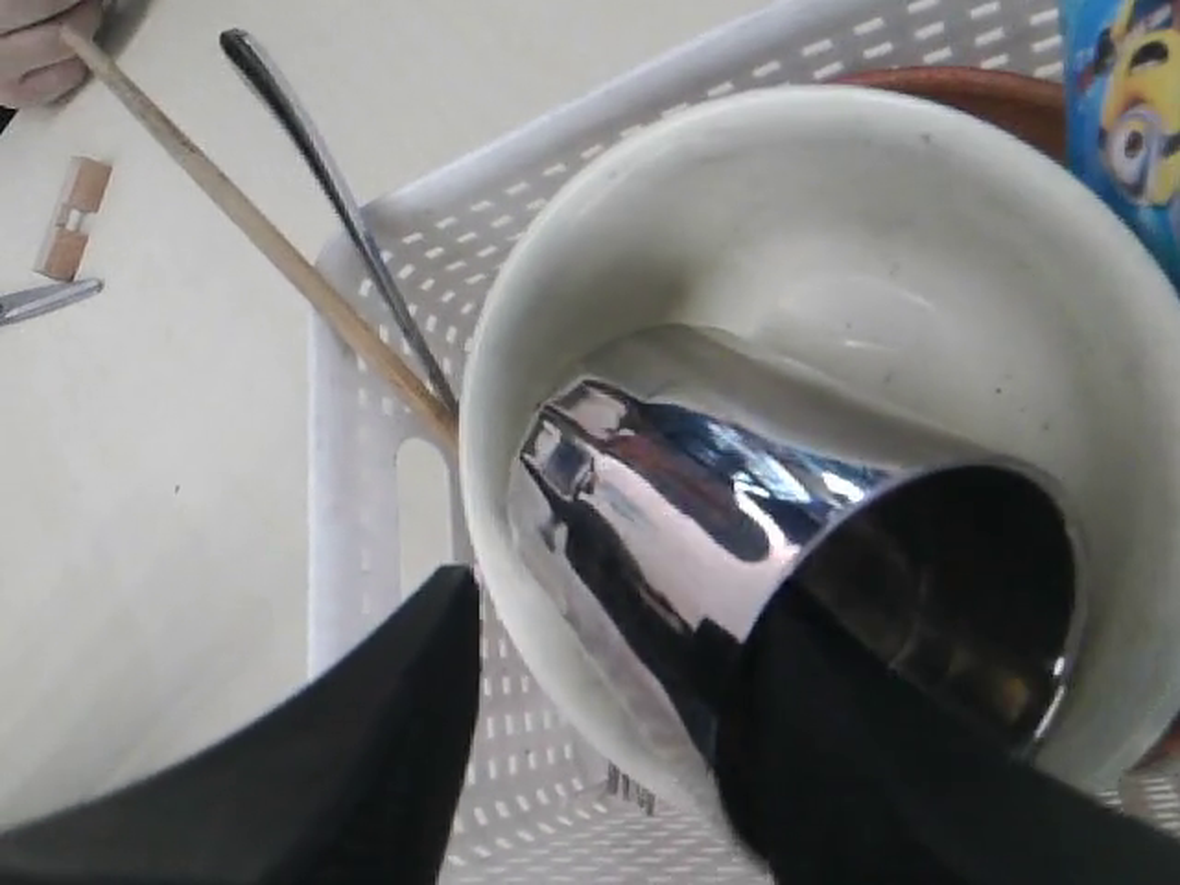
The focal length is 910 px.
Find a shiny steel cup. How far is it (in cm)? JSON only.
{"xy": [697, 478], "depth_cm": 13.3}
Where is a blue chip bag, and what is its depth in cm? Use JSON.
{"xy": [1120, 41], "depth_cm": 12.9}
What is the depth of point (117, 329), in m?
0.406
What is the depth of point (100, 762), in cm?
34.1
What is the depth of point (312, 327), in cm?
20.4
